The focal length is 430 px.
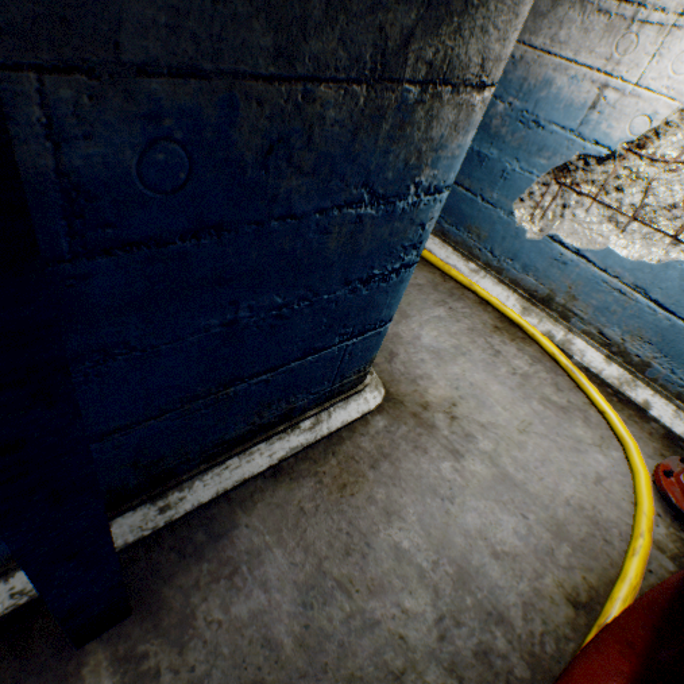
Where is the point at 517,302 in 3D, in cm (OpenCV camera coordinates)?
(137, -31, 350)

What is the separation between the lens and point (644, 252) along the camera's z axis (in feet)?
9.29

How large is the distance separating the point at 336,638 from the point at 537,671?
797mm

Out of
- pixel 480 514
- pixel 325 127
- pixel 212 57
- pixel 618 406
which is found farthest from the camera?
pixel 618 406

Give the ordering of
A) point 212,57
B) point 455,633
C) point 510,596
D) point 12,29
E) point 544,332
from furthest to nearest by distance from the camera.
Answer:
point 544,332, point 510,596, point 455,633, point 212,57, point 12,29

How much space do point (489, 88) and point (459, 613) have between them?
6.33ft

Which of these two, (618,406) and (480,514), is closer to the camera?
(480,514)

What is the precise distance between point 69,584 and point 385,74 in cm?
149

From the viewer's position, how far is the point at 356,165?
120cm

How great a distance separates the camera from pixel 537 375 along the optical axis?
10.00 ft

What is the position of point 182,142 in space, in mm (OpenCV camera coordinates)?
(-317, -395, 840)

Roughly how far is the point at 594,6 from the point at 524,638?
337cm

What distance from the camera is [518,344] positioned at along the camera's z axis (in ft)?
10.7

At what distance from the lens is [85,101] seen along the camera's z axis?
0.69m

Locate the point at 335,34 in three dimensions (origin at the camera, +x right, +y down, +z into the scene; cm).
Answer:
(-2, -64, 91)

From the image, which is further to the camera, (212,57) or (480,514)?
(480,514)

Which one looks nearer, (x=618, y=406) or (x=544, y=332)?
(x=618, y=406)

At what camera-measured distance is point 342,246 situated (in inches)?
55.2

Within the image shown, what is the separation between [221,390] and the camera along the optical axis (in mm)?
1491

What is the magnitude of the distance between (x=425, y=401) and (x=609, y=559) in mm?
1138

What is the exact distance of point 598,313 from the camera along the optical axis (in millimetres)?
3136

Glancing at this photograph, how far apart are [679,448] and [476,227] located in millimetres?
2060

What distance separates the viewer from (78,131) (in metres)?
0.71
